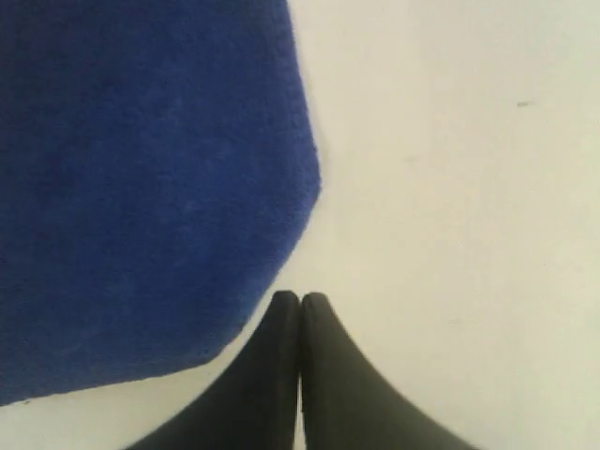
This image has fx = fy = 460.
what is distance of pixel (x=39, y=164) to the camera
1) 10.0 cm
2) 20.5 cm
3) 29.3 cm
4) 14.3 cm
4)
What is the distance between the camera and pixel (x=309, y=92)?
1) 6.5 cm
2) 15.1 cm
3) 9.9 cm
2)
What's the camera depth reading for pixel (x=346, y=250)?
1) 30.5 cm
2) 9.1 cm
3) 16.7 cm
3)
I'm checking: pixel (x=225, y=279) further than 6.6 cm from the camera?
1) No
2) Yes
2)
